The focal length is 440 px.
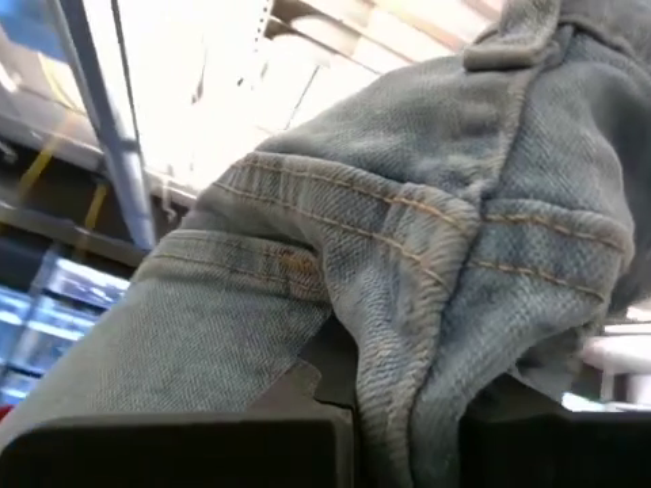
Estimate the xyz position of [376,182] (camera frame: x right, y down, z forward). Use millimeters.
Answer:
(10, -12, 89)

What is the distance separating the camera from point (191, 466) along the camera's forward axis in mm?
36

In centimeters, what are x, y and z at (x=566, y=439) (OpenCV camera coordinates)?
(2.0, 1.6, 3.5)

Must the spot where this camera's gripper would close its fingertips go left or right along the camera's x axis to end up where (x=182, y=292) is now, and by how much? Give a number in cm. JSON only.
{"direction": "left", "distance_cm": 5.0}

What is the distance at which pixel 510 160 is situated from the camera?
0.081 m

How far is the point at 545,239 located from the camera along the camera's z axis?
0.074 meters

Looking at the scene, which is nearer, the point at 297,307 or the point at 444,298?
the point at 444,298

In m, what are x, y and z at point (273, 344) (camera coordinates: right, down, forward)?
(-0.012, 0.024, 0.105)

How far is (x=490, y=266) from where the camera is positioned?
7.6 centimetres

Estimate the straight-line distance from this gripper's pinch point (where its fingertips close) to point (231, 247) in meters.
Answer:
0.043

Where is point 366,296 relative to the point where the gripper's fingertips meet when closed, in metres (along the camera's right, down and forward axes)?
(-0.005, -0.010, -0.026)

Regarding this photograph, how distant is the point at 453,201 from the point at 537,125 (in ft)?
0.076

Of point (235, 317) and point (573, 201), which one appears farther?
point (235, 317)

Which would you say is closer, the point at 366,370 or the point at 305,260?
the point at 366,370

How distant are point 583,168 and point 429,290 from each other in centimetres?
3.8

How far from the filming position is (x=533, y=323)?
0.071 m

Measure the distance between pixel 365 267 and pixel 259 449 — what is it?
55 mm

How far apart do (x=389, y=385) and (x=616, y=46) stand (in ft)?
0.295

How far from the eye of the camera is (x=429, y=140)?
0.304ft

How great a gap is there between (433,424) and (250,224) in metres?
0.069

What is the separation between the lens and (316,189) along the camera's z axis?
96mm

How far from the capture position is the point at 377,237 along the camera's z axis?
87 millimetres

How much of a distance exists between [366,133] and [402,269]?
0.036 meters

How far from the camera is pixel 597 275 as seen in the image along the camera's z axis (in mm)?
73
